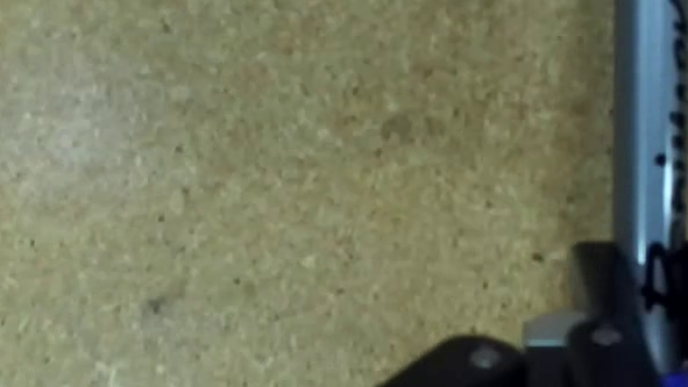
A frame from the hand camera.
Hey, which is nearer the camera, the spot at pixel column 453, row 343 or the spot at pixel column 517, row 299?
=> the spot at pixel column 453, row 343
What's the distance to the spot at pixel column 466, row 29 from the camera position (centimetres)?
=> 20.8 cm
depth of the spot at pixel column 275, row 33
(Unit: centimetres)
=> 21.8 cm
